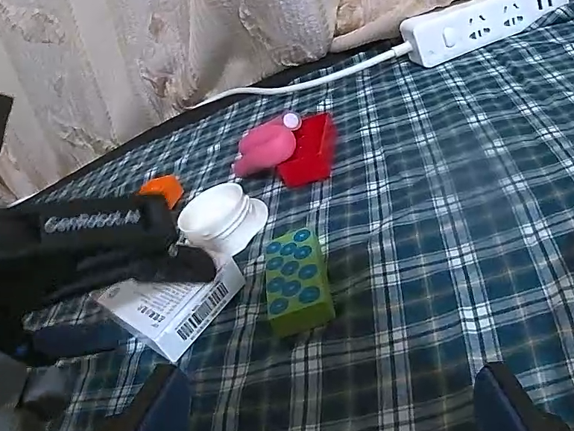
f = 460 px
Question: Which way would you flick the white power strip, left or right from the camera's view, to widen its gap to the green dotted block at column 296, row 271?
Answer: Right

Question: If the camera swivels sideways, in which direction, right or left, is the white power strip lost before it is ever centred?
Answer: Left

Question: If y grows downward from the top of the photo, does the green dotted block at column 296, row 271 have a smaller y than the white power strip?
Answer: No

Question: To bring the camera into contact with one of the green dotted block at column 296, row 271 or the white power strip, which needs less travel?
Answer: The green dotted block

